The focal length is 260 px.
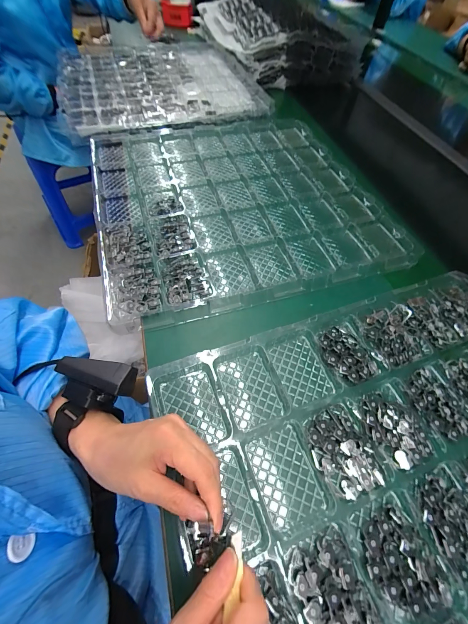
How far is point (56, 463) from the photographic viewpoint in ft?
0.72

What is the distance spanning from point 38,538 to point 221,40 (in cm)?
122.7

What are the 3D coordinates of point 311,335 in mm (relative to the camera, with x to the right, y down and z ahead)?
(104, 31, 356)

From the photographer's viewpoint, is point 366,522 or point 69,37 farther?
point 69,37

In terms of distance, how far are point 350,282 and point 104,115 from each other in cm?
65.9

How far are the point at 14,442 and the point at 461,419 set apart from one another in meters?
0.44

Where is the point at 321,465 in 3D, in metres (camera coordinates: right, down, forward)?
(0.093, 0.163, 0.281)

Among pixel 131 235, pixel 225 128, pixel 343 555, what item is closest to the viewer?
pixel 343 555

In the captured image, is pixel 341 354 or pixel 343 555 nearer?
pixel 343 555

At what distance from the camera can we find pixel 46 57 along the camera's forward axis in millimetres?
788

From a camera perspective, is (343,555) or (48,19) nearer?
(343,555)

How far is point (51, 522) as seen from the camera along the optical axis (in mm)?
186

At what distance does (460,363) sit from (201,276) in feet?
1.22

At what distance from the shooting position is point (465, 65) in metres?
1.01

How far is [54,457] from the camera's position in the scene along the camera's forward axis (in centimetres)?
22.0

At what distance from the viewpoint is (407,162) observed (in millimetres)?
1470

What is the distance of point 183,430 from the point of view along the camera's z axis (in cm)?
22.5

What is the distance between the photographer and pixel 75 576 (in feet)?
0.65

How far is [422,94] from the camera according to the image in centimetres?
130.5

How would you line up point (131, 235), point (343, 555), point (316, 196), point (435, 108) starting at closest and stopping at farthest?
point (343, 555)
point (131, 235)
point (316, 196)
point (435, 108)

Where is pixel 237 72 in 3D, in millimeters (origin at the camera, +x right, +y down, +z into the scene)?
(10, -705, 778)

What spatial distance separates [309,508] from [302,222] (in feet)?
1.41

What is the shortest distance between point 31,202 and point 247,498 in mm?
1956
